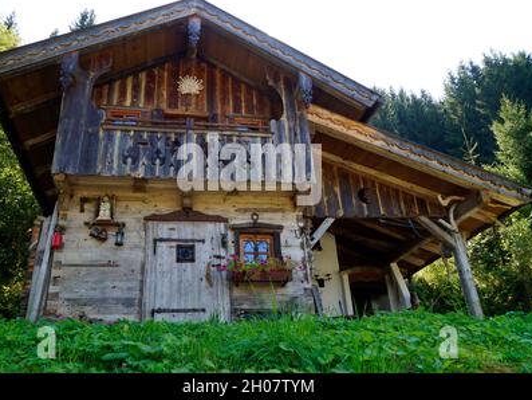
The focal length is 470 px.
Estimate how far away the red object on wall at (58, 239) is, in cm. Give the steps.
Opposite edges: (58, 230), (56, 249)
True size ~ 37.8 cm
Apparent size = sqrt((58 - 56)**2 + (249 - 230)**2) = 19 px
Depth = focal length * true size / apparent size = 470 * 37.8 / 19 = 935.1 cm
